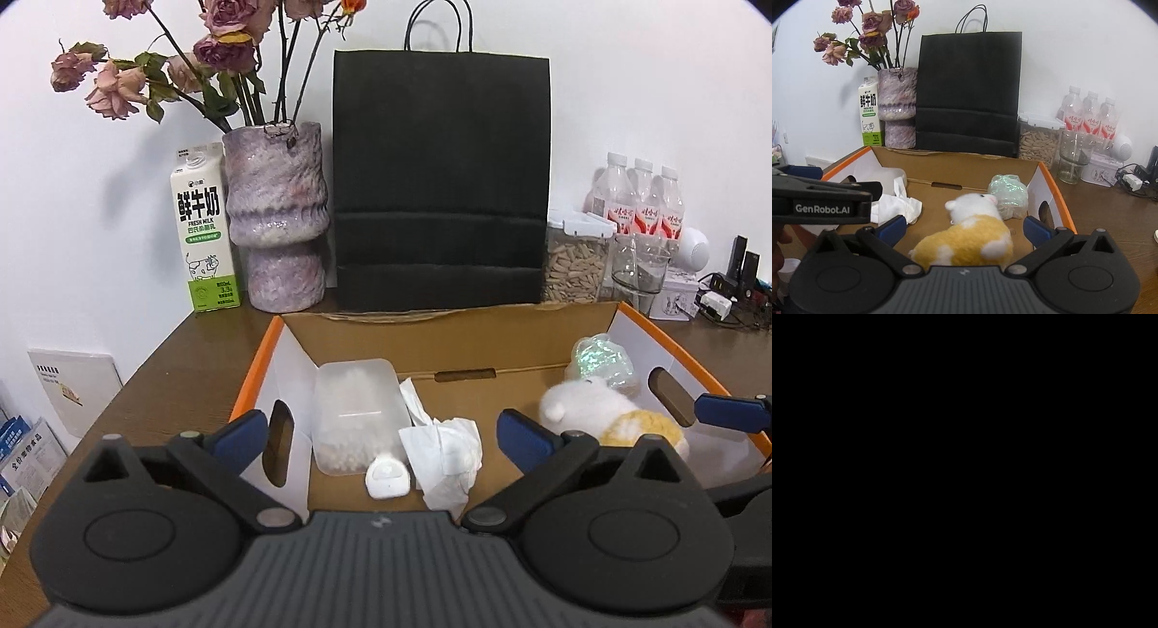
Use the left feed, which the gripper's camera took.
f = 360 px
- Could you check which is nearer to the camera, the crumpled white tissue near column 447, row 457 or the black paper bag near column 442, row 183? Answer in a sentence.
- Of the crumpled white tissue near column 447, row 457 and the black paper bag near column 442, row 183, the lower depth value goes to the crumpled white tissue.
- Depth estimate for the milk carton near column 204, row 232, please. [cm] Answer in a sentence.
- In camera coordinates, the milk carton near column 204, row 232 has a depth of 43.2 cm.
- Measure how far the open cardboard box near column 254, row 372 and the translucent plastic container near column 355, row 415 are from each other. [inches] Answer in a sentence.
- Between the open cardboard box near column 254, row 372 and the translucent plastic container near column 355, row 415, the distance is 2.8 in.
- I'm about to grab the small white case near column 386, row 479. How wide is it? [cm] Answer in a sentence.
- The span of the small white case near column 386, row 479 from edge to edge is 2.7 cm.
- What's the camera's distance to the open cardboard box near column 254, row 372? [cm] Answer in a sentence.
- From the viewpoint of this photo, the open cardboard box near column 254, row 372 is 21.9 cm away.
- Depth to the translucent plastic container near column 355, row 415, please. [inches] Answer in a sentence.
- Measured from the camera, the translucent plastic container near column 355, row 415 is 8.9 in away.
